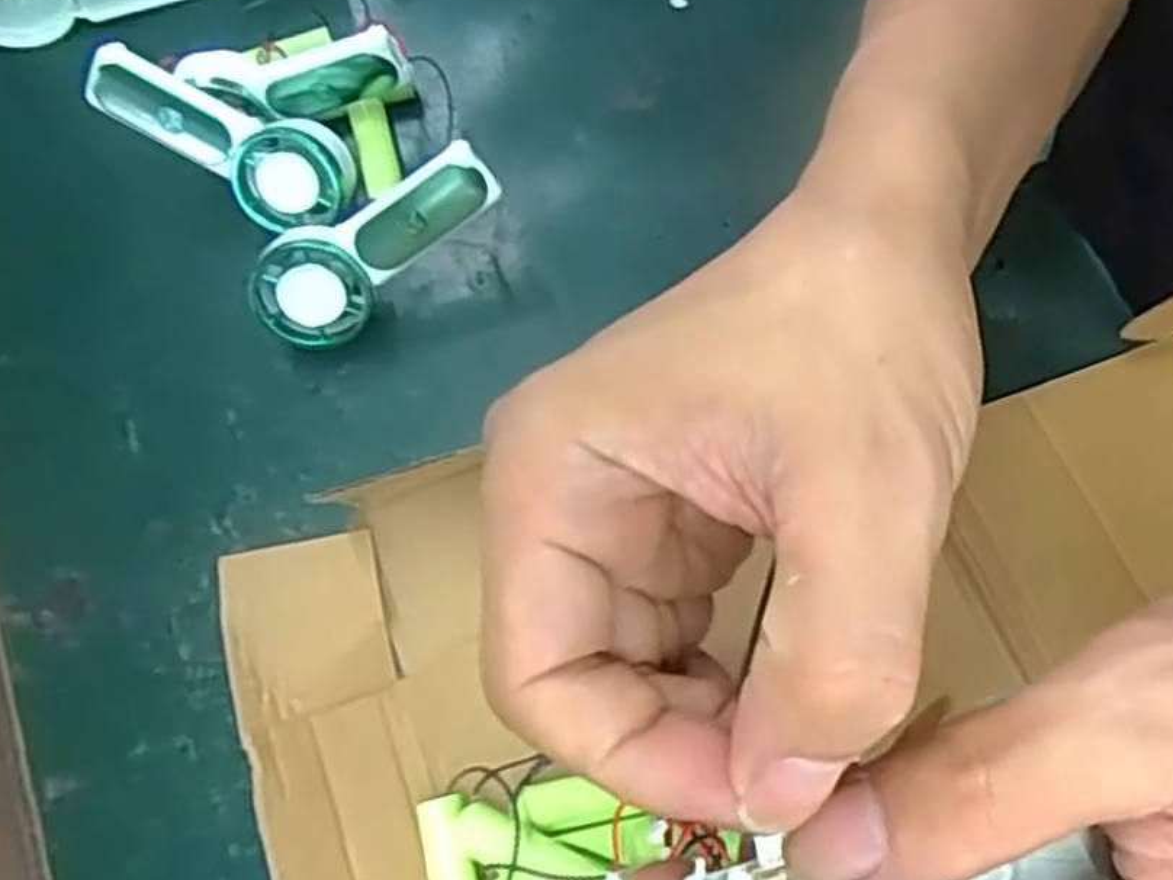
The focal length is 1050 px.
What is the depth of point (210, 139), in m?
0.362
